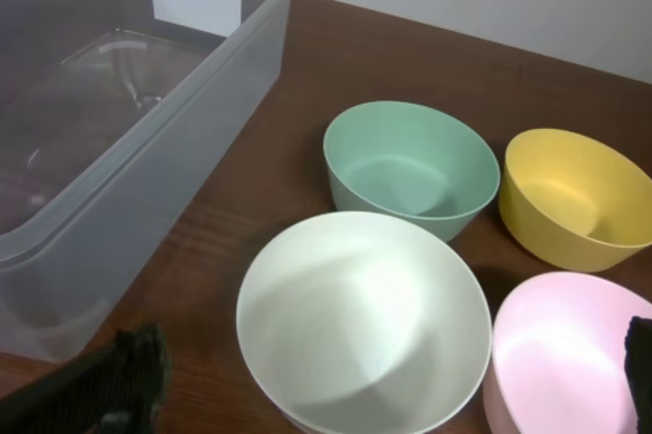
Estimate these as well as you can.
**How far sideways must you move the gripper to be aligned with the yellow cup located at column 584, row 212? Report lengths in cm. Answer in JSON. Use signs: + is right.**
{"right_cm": 16.0}

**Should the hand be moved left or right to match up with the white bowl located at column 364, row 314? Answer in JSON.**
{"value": "left"}

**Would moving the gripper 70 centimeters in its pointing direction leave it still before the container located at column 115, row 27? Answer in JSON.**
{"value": false}

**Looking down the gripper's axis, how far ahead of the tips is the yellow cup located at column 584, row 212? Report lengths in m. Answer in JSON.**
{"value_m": 0.256}

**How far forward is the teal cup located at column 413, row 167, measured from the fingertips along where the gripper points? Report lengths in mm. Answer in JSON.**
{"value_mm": 264}

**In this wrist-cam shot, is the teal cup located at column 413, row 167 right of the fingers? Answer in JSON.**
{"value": true}

